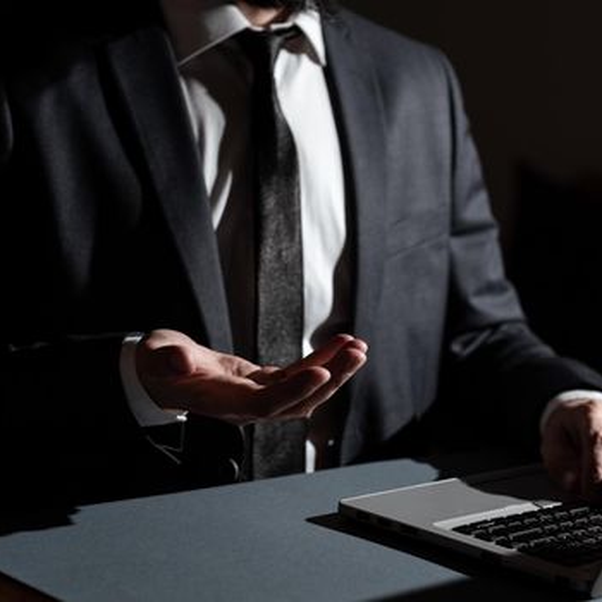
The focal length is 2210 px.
the shirt cuff at (140, 393) / the suit lapel at (360, 160) distance (m) = 0.5
the shirt cuff at (140, 393) distance from viewpoint (m) = 2.1
range to the suit lapel at (360, 160) (m) = 2.6
est. distance the gray necktie at (274, 255) to the suit sleeve at (496, 310) (m) = 0.3
the suit sleeve at (496, 310) depth estimate (m) = 2.7
the gray necktie vs the laptop keyboard farther = gray necktie
dist the spot at pixel (205, 110) to the laptop keyboard at (552, 532) (m) = 0.8
